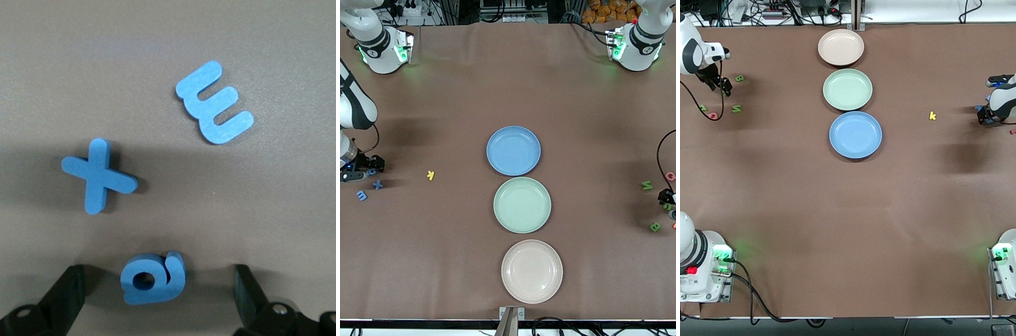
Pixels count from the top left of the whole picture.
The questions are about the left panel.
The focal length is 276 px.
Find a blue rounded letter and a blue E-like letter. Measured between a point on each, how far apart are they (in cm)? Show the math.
Blue rounded letter: pixel (153, 279), depth ≈ 14.5 cm
Blue E-like letter: pixel (216, 103), depth ≈ 12.9 cm
Difference in the image plane ≈ 9.4 cm
Depth difference = 14.5 - 12.9 = 1.6 cm
Total distance = √(difference in the image plane² + depth difference²) = √(9.4² + 1.6²) = 9.5 cm
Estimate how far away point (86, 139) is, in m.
0.138
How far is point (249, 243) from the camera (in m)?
0.141
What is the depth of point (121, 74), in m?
0.134
